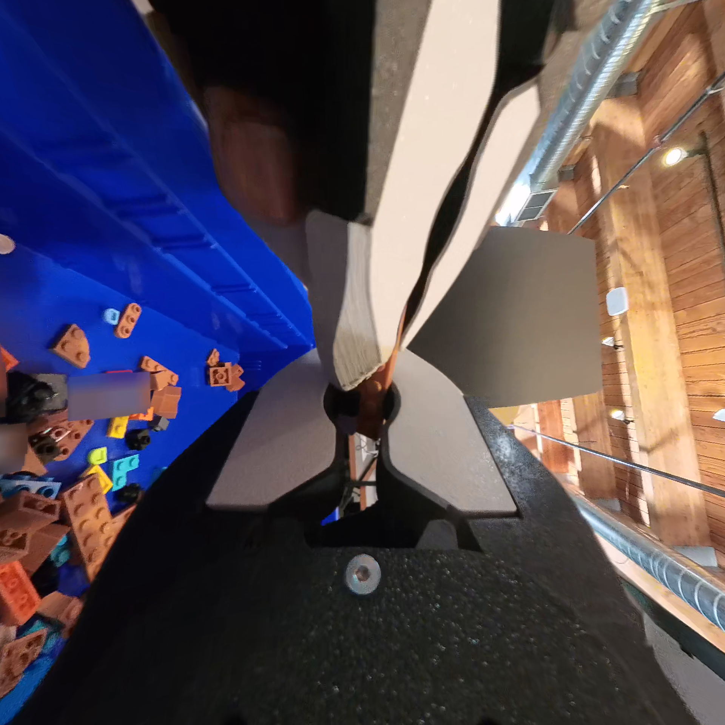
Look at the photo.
In the depth comparison of the surface at [371, 184] and the surface at [294, 407], the closer one is the surface at [371, 184].
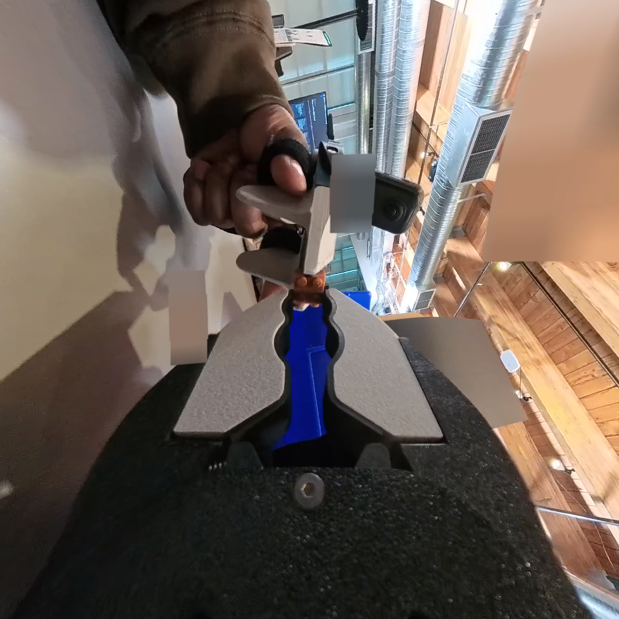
In the depth comparison of the surface at [487, 111] and the surface at [578, 429], the closer one is the surface at [487, 111].
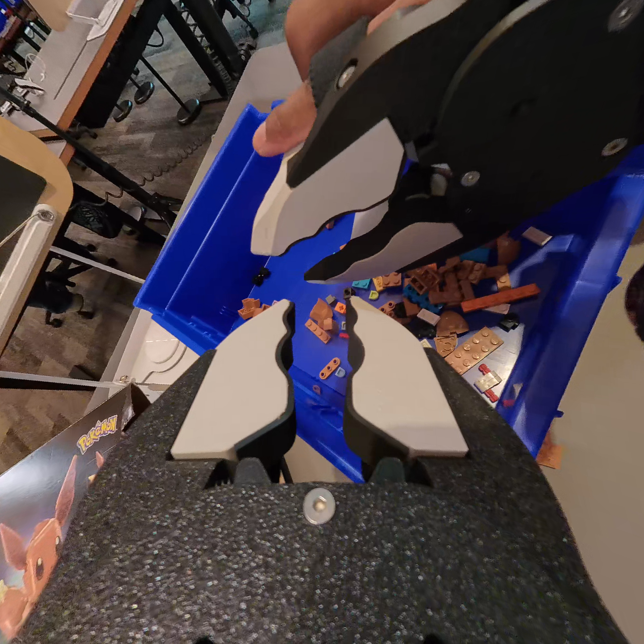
In the depth comparison of the surface at [469, 493] and the surface at [307, 68], the closer one is the surface at [469, 493].
